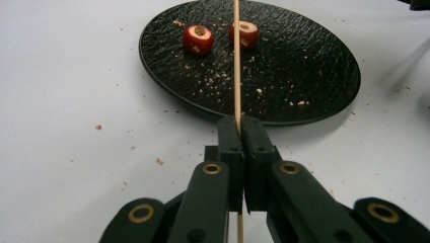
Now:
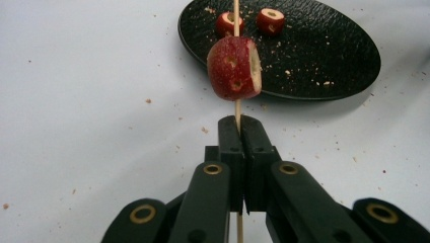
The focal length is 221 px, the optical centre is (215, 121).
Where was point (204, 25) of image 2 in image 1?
[170, 40]
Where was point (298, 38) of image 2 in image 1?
[274, 52]
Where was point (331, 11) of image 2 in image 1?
[309, 23]
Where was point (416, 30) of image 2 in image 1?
[398, 42]
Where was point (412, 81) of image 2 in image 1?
[395, 97]
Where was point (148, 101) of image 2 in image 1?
[98, 127]
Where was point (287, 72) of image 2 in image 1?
[259, 90]
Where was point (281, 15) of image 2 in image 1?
[255, 28]
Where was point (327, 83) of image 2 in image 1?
[301, 103]
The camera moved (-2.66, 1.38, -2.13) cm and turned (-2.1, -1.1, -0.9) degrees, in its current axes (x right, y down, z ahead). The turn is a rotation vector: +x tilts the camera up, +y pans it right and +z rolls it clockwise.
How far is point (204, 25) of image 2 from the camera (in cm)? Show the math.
Same point in image 1: (170, 40)
Lens distortion: small
Without the rotation = (170, 40) rotated by (2.1, 1.1, 0.9) degrees = (175, 30)
Shift in x = 175 - 204 = -29 px
Pixels from centre = 175 - 215 = -40 px
Depth = (focal length · move right - pixels from centre · move ahead) / shift = (221 · (-2.66) - (-40) · (-2.13)) / (-29) = (-587.86 - 85.2) / (-29) = -673.06 / (-29) = 23.2 cm
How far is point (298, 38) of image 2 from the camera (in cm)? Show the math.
Same point in image 1: (274, 52)
Lens distortion: small
Without the rotation = (274, 52) rotated by (2.1, 1.1, 0.9) degrees = (280, 44)
Shift in x = 280 - 298 = -18 px
Pixels from centre = 280 - 215 = 65 px
Depth = (focal length · move right - pixels from centre · move ahead) / shift = (221 · (-2.66) - 65 · (-2.13)) / (-18) = (-587.86 - (-138.45)) / (-18) = -449.41 / (-18) = 25.0 cm
